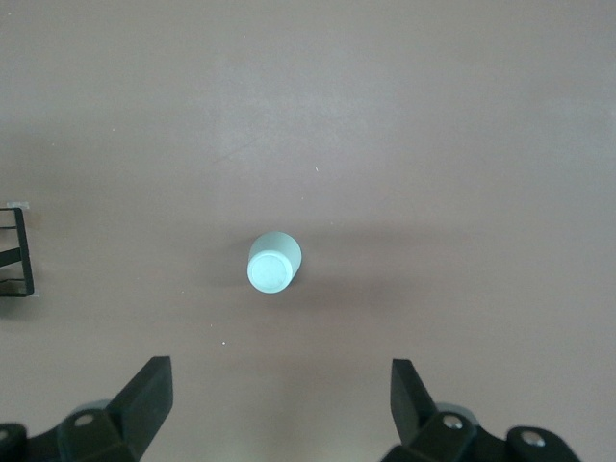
Query: Please estimate the fingertips' distance from the mint green cup at (273, 261). (in m)
Result: The distance from the fingertips to the mint green cup at (273, 261) is 0.299 m.
